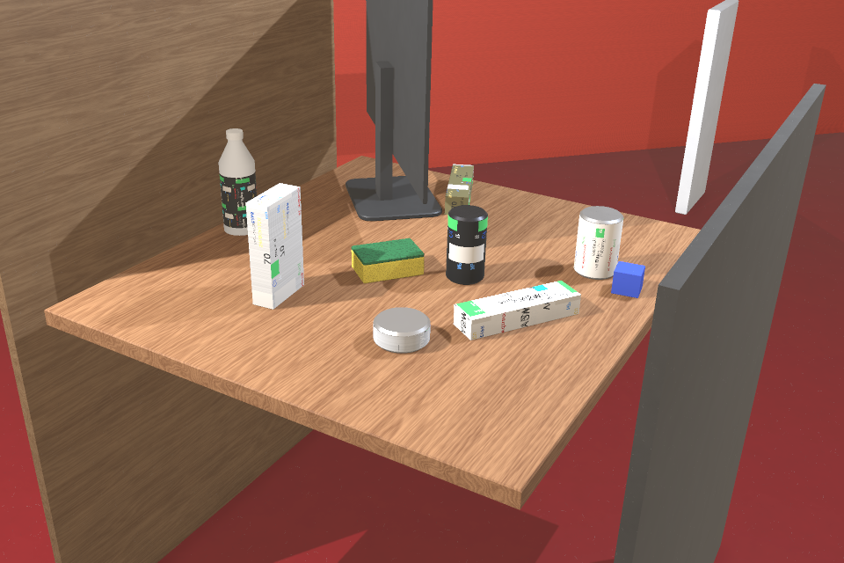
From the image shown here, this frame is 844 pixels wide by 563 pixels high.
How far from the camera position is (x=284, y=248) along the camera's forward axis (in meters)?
1.40

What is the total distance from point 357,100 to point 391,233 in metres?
2.41

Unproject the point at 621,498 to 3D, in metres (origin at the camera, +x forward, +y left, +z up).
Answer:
(2.151, -0.482, -0.524)

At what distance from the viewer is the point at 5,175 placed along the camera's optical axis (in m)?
1.37

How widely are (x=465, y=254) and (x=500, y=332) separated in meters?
0.17

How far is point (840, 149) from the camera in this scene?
463.2 centimetres

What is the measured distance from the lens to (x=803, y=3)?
4.47 meters

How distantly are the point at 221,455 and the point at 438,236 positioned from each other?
77.3 cm

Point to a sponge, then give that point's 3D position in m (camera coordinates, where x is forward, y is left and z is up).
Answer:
[387,260], at (1.495, 0.058, 0.035)

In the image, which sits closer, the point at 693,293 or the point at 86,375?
the point at 693,293

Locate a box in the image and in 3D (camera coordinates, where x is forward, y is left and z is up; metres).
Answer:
(459, 186), at (1.807, -0.076, 0.192)

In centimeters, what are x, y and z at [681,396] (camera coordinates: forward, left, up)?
(99.5, -29.1, -12.8)

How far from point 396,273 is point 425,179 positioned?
16.9 centimetres

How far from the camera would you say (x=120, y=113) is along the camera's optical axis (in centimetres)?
153.3

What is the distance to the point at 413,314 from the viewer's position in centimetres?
133.6

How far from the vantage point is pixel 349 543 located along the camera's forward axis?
1994 mm

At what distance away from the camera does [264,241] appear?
4.468 ft

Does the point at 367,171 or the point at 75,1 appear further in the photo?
the point at 367,171

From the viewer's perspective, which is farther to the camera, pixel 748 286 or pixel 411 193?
pixel 411 193
